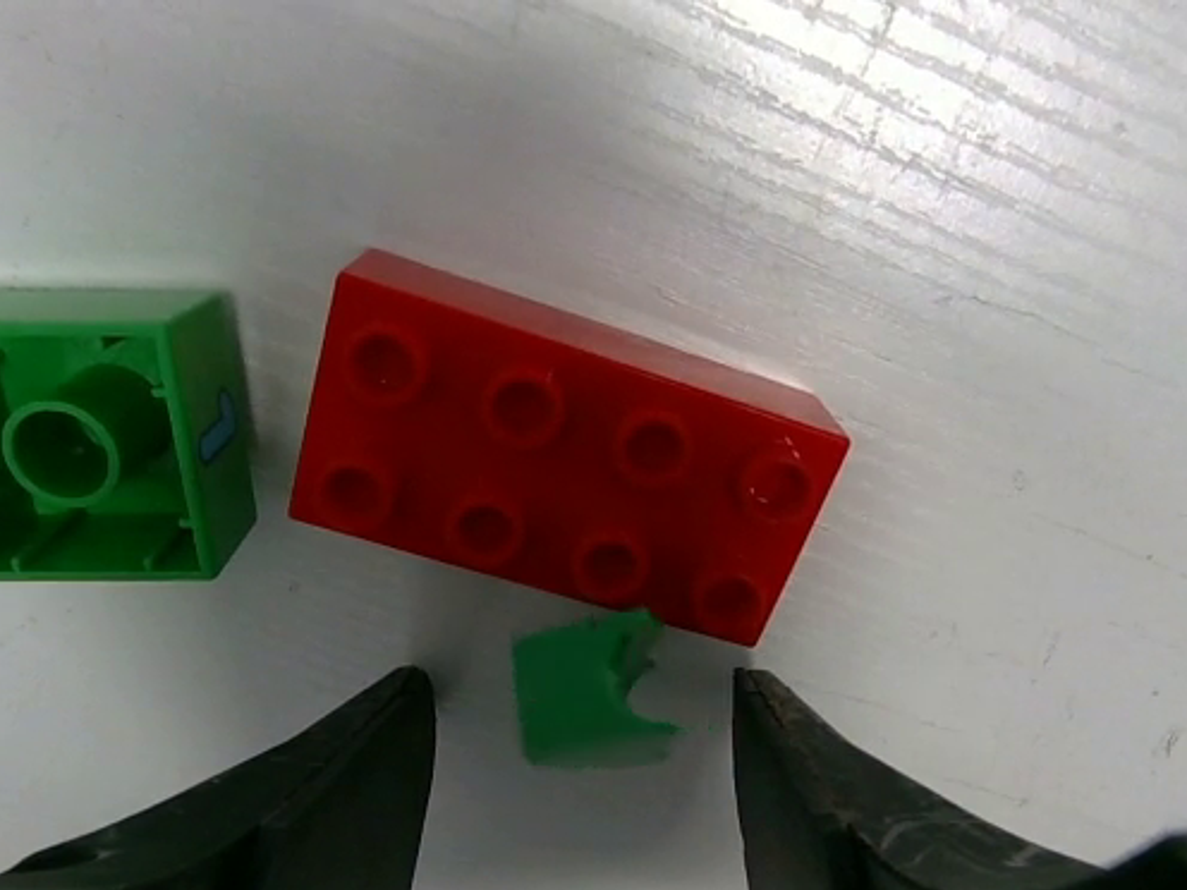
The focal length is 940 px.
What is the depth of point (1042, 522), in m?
0.142
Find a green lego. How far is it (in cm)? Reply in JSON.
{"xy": [75, 419], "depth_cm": 11.3}
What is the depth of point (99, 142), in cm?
11.3
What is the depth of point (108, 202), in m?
0.116
